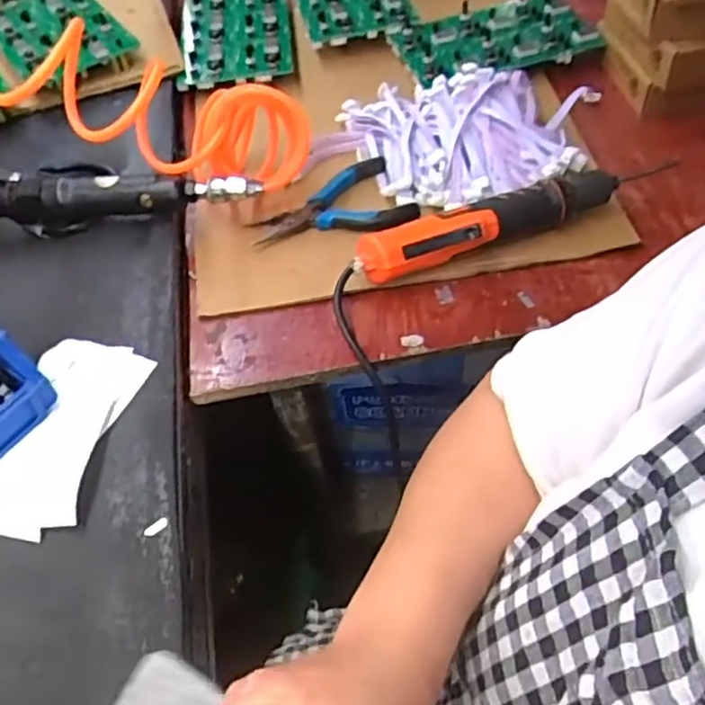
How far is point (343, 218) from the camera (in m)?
0.634
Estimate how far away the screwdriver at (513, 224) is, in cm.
59.8
